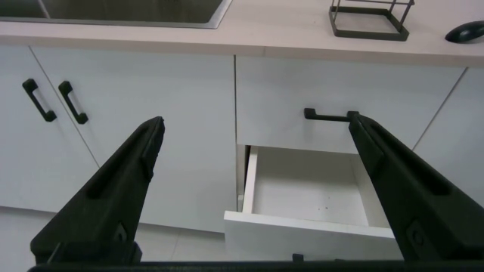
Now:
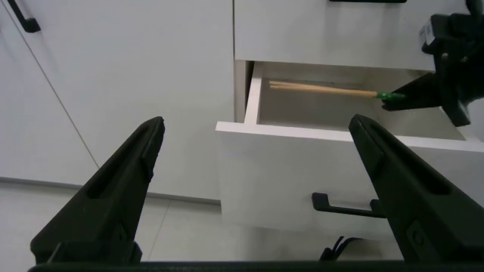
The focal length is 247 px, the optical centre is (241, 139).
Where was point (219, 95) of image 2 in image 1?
[224, 166]
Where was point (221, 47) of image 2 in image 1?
[227, 138]
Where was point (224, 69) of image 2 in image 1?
[229, 150]
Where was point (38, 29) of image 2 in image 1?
[86, 120]
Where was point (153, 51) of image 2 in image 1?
[174, 137]
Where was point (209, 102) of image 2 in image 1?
[216, 169]
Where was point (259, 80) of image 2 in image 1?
[255, 156]
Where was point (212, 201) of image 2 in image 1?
[217, 232]
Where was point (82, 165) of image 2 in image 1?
hidden
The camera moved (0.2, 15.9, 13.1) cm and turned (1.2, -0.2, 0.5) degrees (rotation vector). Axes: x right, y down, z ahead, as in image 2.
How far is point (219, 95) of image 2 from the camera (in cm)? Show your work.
Same point in image 1: (224, 166)
Lens distortion: small
With the camera's turn undone = (224, 166) rotated by (-1.2, 0.2, -0.5) degrees = (225, 171)
Disparity in y = 171 - 95 = 76 px
Pixels from centre = 171 - 139 = 32 px
Depth = (focal length × move down - pixels from centre × move ahead) / disparity = (247 × 15.9 - 32 × 13.1) / 76 = (3927.3 - 419.2) / 76 = 3508.1 / 76 = 46.2 cm
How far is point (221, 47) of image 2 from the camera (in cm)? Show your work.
Same point in image 1: (227, 138)
Lens distortion: small
With the camera's turn undone = (227, 138) rotated by (-1.2, 0.2, -0.5) degrees = (228, 143)
Disparity in y = 143 - 47 = 96 px
Pixels from centre = 143 - 139 = 4 px
Depth = (focal length × move down - pixels from centre × move ahead) / disparity = (247 × 15.9 - 4 × 13.1) / 96 = (3927.3 - 52.4) / 96 = 3874.9 / 96 = 40.4 cm
